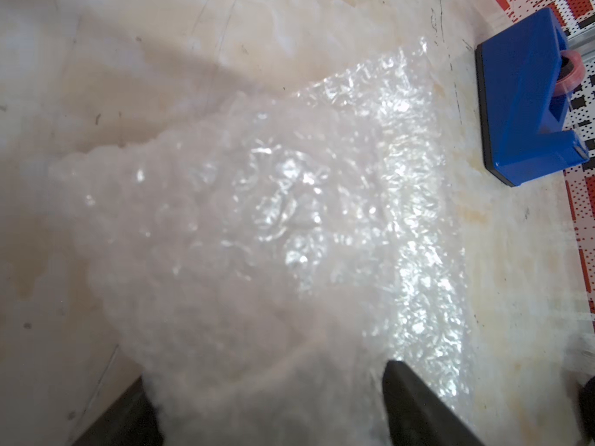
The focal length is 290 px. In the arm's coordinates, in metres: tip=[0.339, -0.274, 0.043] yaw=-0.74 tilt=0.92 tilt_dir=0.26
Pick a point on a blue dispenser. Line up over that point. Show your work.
Blue dispenser: pixel (522, 97)
Going straight down, the gripper lands at: (233, 362)
Gap right in the picture ≈ 0.281 m
Gap up in the picture ≈ 0.197 m
Picture right, in the arm's axes = (cos(yaw), sin(yaw)) = (cos(-0.74), sin(-0.74)) = (0.738, -0.674)
Picture up, in the arm's axes = (-sin(yaw), cos(yaw)) = (0.674, 0.738)
Move = gap right × picture right + gap up × picture up = 0.281 × (0.738, -0.674) + 0.197 × (0.674, 0.738) = (0.340, -0.044) m
Goal = tip + move = (0.339, -0.274) + (0.340, -0.044) = (0.679, -0.318) m
Length of the move = √(0.340² + (-0.044)²) = 0.343 m
Already lined up (within 0.02 m)? 0.343 ≥ 0.02, so no
